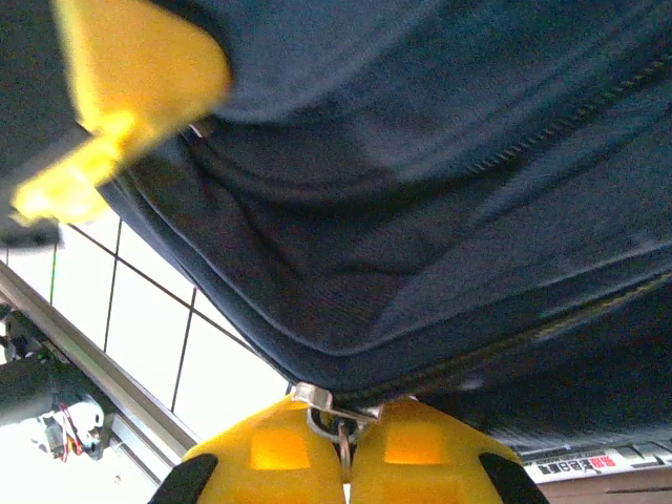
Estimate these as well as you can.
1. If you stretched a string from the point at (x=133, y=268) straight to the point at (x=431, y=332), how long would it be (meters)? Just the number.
0.329
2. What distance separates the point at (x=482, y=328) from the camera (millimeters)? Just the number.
69
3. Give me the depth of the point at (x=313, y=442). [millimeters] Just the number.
68
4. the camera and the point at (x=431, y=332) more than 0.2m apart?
No
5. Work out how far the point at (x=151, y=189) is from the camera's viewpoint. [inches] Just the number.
3.9
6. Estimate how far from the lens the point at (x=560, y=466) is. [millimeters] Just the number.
182
